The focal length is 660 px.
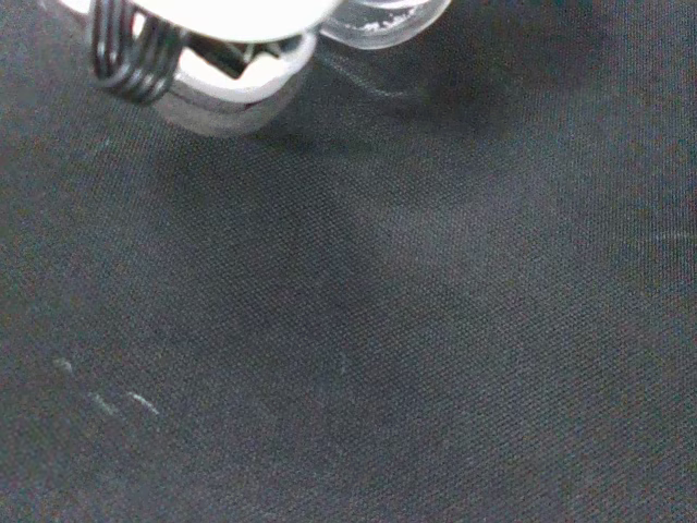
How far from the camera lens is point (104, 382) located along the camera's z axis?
0.116 meters

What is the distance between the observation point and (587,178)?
0.454ft

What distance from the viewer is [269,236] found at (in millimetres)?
128

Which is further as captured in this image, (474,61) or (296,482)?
(474,61)

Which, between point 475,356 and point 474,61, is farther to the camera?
point 474,61

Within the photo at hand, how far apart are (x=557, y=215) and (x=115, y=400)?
9.0 centimetres

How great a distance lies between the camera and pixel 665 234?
135mm

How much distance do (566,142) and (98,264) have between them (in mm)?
97

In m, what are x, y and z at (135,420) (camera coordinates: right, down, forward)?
(-0.037, 0.027, 0.114)

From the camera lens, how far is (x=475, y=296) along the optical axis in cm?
12.7

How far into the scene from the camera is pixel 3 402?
0.113 m

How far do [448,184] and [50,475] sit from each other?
8.9cm

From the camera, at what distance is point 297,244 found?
0.419ft

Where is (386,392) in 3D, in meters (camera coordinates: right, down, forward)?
(0.006, 0.023, 0.119)

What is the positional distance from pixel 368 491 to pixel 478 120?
7.8 centimetres

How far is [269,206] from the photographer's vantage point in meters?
0.130

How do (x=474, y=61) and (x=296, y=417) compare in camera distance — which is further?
(x=474, y=61)
